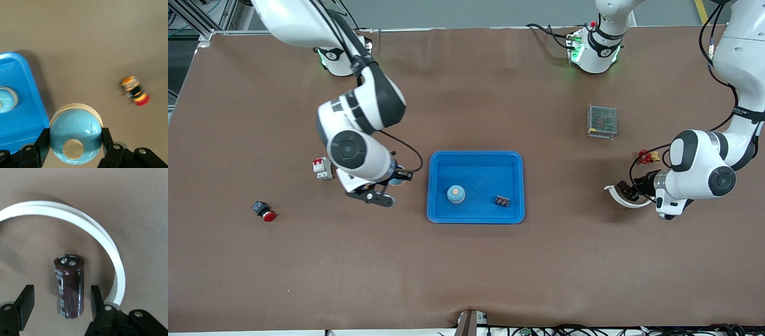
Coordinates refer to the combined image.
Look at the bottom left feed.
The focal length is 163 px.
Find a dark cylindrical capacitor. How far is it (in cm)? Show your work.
Pixel: (69, 285)
Opposite edges: (68, 254), (68, 319)
Size in pixels = 319 − 254 = 65 px
True size ≈ 6.6 cm
Depth = focal length × true size ÷ size in pixels = 163 × 6.6 ÷ 65 = 16.6 cm
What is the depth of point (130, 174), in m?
0.14
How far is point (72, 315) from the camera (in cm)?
16.3
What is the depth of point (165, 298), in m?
0.18
